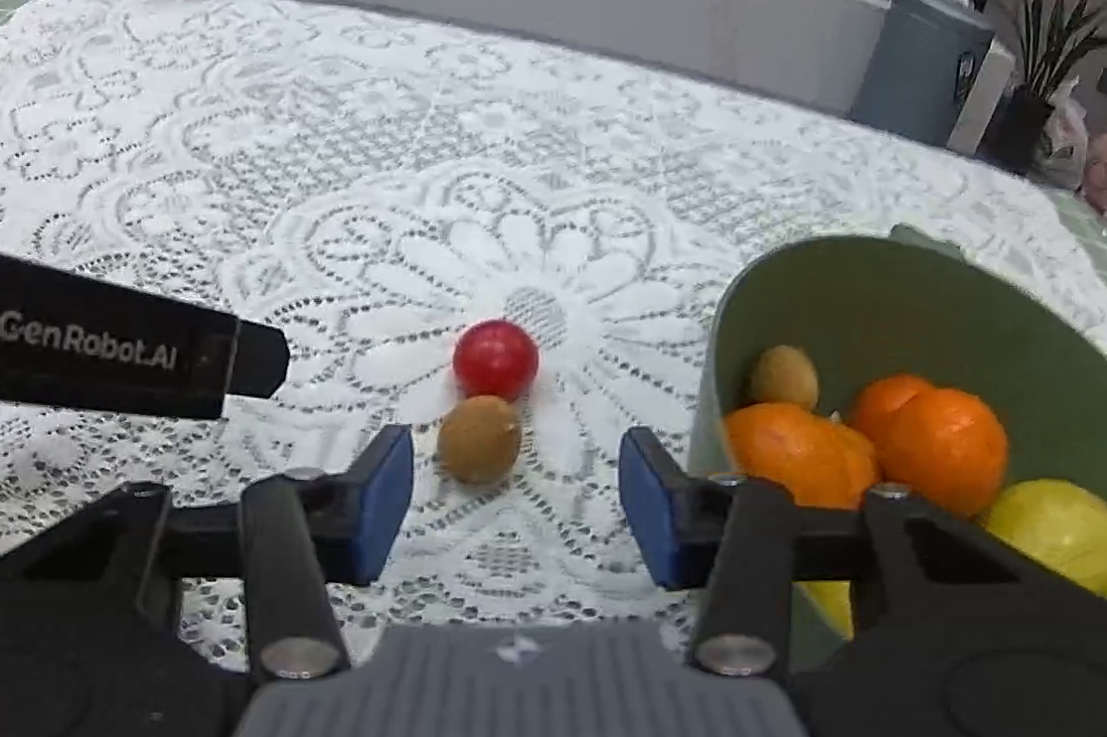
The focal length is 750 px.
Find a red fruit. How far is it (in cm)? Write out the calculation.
Position in the image: (494, 358)
Opposite edges: (453, 355), (539, 362)
Size in the image = √((539 − 453)² + (362 − 355)²) = 86 px
Real size ≈ 3.1 cm
Distance from the camera = focal length × real size ÷ size in the image = 750 × 3.1 ÷ 86 = 27.0 cm
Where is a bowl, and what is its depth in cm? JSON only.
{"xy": [875, 308], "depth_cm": 26.1}
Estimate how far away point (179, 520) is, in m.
0.084
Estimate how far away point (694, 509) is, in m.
0.096
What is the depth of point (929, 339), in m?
0.263
